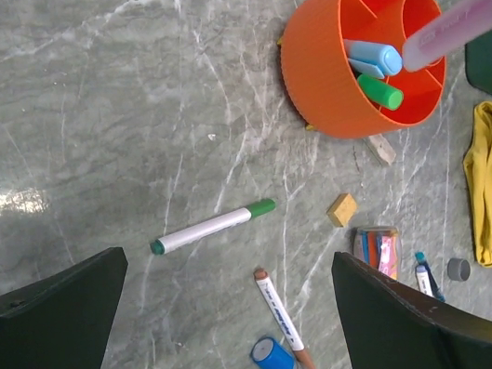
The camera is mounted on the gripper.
the blue-capped marker at (377, 59) less than 30cm from the end effector fingertips
a) Yes b) No
a)

how far r the fingers from the orange organiser at (325, 92)
a) 5.8cm b) 21.6cm c) 3.0cm d) 11.2cm
b)

Does reaching the green cap at (380, 92) mean moving the hand left or right?
a) left b) right
b)

